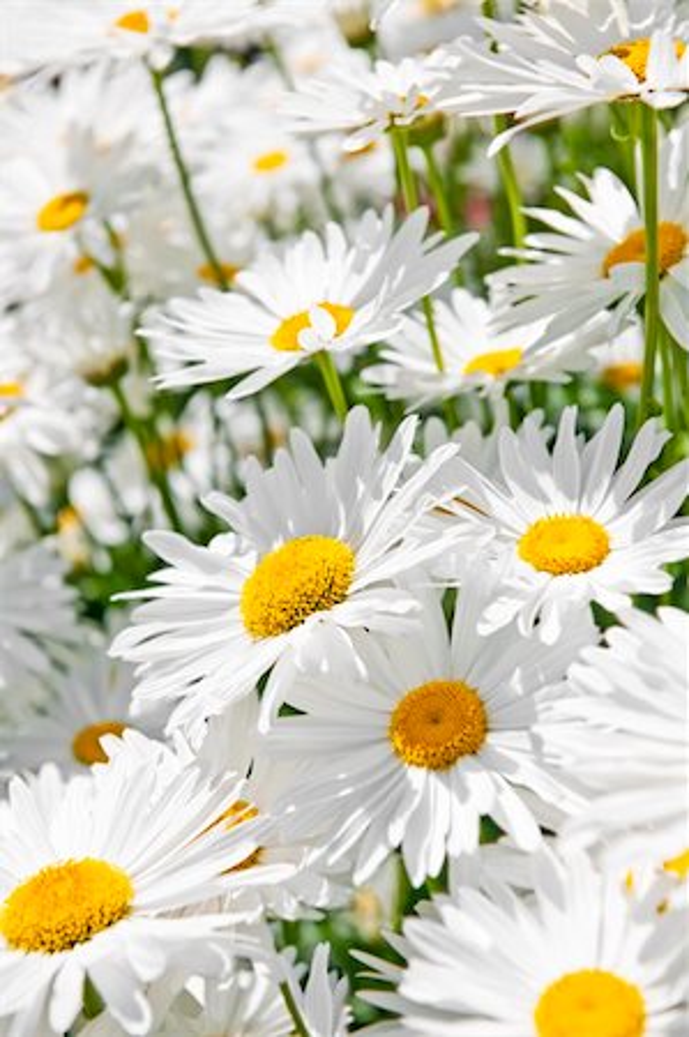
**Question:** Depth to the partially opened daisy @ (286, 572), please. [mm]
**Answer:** 573mm

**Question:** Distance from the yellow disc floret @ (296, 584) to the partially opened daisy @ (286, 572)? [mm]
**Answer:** 6mm

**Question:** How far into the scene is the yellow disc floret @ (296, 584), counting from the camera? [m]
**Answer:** 0.567m

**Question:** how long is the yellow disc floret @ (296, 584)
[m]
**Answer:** 0.025m

